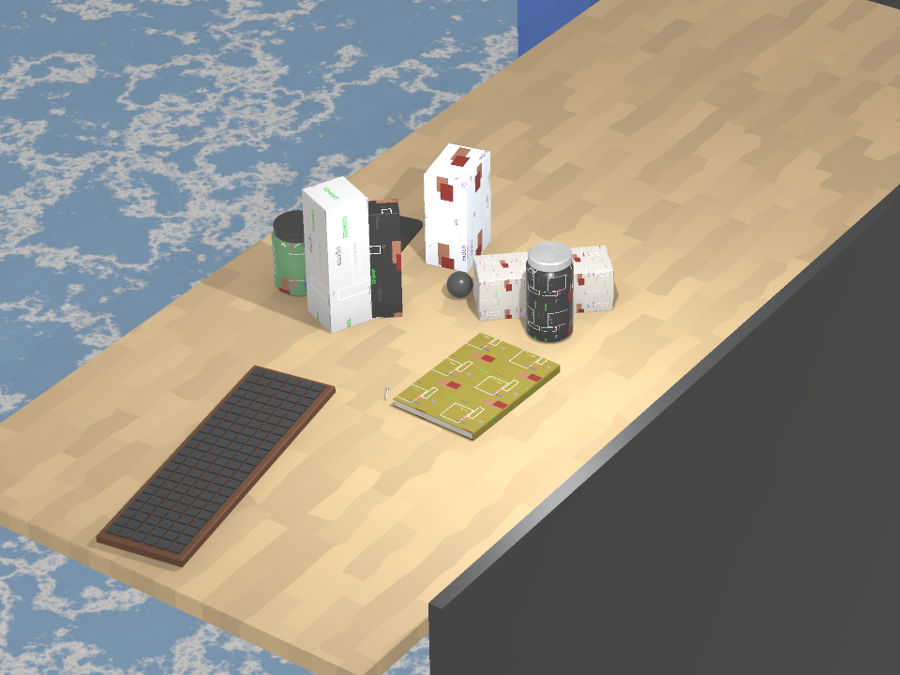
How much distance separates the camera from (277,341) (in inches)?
169.91

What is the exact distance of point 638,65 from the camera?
4.98 metres

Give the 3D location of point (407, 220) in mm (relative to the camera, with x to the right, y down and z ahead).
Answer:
(-65, -179, 4569)

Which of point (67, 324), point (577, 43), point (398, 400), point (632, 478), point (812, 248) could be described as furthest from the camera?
point (67, 324)

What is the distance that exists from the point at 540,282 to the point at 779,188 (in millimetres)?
579

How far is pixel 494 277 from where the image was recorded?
4.32 meters

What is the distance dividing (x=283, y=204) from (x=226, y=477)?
2.42m

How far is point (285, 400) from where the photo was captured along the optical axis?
4169mm

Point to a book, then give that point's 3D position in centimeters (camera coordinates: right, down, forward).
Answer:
(476,386), at (3.8, 6.9, 419.2)

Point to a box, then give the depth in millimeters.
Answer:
(385,259), 4305 millimeters

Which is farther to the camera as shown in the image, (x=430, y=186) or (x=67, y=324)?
(x=67, y=324)

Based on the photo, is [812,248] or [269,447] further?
[812,248]

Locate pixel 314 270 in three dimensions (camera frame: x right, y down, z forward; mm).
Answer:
(-196, -97, 4313)

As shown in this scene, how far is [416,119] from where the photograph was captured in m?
6.69

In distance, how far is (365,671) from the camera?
3708mm

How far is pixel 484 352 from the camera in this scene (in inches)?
167.84

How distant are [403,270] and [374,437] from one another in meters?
0.43

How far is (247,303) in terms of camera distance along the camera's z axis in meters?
4.40

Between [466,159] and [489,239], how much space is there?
6.20 inches
